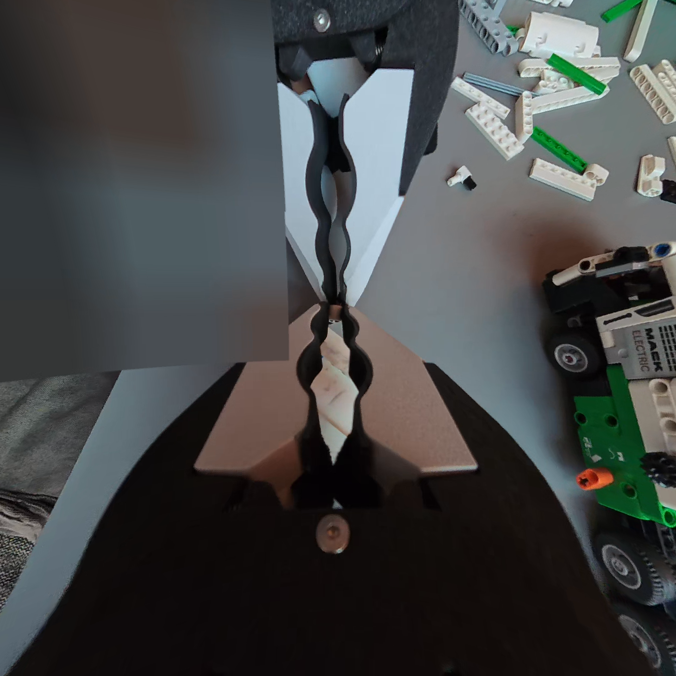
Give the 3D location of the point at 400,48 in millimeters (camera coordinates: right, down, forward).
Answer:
(22, -101, 99)

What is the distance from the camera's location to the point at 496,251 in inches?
7.54

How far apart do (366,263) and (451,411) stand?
8.5 centimetres

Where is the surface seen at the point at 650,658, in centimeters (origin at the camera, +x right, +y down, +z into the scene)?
(14.6, 15.0, 13.3)

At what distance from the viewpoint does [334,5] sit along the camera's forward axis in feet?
0.31

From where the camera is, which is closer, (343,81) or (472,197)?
(343,81)

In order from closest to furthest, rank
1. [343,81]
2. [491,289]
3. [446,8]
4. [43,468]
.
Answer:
1. [446,8]
2. [343,81]
3. [491,289]
4. [43,468]

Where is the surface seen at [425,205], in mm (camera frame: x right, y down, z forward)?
(60, -90, 193)

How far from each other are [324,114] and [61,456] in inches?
13.43

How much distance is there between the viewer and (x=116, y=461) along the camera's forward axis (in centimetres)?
14.4

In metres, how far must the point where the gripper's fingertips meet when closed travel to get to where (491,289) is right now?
0.11

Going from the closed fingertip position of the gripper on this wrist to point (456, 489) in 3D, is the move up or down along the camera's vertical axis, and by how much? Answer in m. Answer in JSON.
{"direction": "down", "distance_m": 0.047}

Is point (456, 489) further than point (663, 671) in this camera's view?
No

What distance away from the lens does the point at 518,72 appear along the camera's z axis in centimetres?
22.5

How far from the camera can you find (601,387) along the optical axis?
0.15 metres

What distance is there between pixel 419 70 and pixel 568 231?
0.551ft

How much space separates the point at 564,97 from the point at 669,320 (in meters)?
0.20

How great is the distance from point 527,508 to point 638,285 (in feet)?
0.48

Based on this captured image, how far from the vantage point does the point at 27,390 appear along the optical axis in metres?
0.26

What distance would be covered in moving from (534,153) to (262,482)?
0.28 m

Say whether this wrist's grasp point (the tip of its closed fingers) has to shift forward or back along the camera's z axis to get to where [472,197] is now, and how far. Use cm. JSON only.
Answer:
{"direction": "forward", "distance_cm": 4.6}

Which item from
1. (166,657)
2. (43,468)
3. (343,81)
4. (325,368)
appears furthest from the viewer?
(43,468)

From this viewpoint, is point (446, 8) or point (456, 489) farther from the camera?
point (446, 8)

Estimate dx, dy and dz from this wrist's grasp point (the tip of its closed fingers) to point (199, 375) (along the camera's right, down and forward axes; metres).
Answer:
(-0.076, 0.036, 0.004)

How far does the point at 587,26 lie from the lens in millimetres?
222

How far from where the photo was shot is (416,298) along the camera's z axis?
0.587 ft

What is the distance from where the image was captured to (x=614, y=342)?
0.453ft
